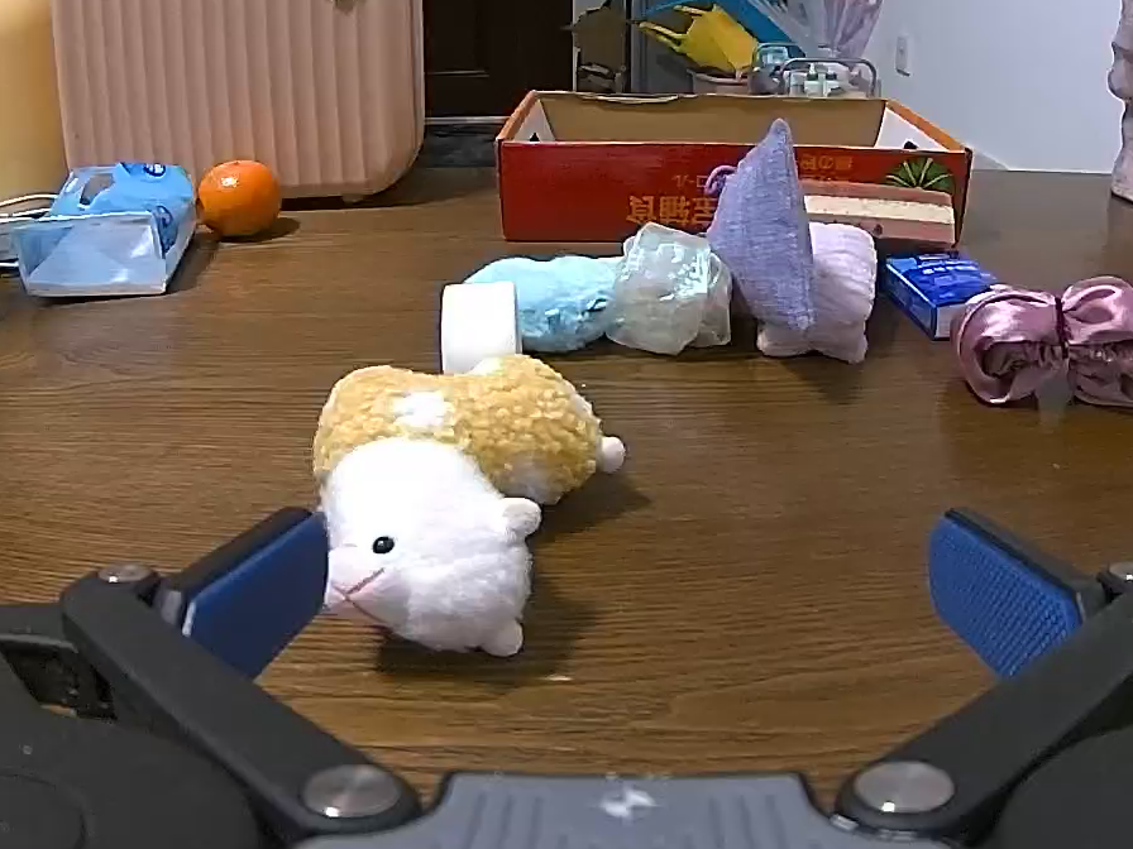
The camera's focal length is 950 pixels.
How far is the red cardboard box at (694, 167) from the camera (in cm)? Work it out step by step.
Actual size: about 32.2 cm
Edge pixels: (498, 167), (970, 167)
Apparent size = 970 - 498 = 472 px
Depth = focal length * actual size / apparent size = 950 * 32.2 / 472 = 64.8 cm
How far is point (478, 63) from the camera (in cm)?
491.3
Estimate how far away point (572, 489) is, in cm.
35.5
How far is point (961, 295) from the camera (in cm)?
48.7
